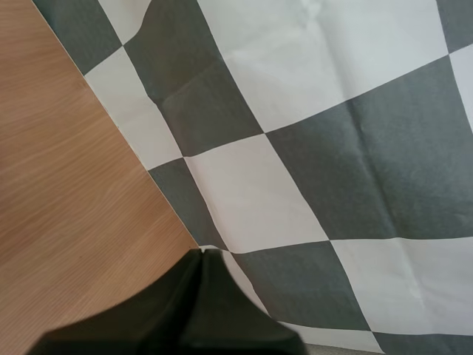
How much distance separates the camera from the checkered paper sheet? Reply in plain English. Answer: I'd estimate 0.267 m.
